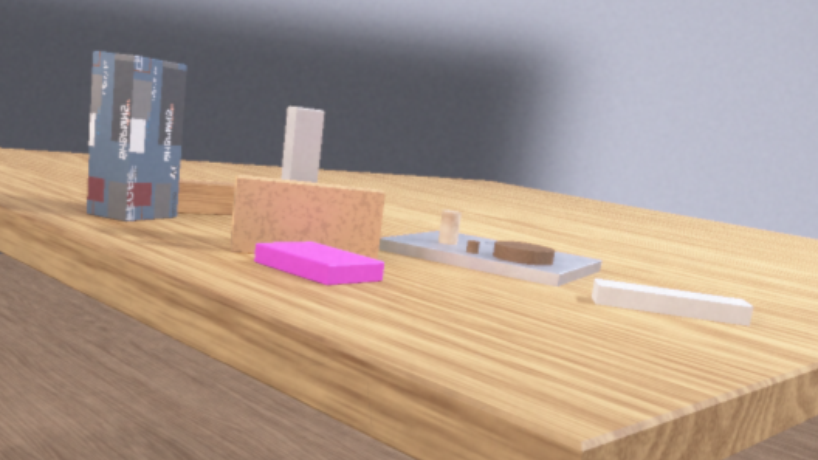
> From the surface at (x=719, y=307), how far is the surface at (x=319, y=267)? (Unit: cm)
around 22 cm
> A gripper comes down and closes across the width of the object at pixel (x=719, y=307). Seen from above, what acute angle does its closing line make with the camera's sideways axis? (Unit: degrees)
around 85°
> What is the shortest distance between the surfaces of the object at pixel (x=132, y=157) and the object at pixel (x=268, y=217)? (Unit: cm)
around 9 cm
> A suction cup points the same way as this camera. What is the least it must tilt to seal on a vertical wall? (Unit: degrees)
around 7°
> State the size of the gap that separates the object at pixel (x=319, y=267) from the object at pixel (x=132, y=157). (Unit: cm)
around 13 cm
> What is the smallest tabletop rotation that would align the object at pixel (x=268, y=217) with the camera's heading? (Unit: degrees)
around 73°
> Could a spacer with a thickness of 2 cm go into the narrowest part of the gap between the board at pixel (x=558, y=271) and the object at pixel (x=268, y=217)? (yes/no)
yes
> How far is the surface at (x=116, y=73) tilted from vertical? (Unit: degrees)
around 0°
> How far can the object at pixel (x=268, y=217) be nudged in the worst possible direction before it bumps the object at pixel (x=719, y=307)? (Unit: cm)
around 13 cm
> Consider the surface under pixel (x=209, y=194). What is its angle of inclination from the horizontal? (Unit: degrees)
around 90°
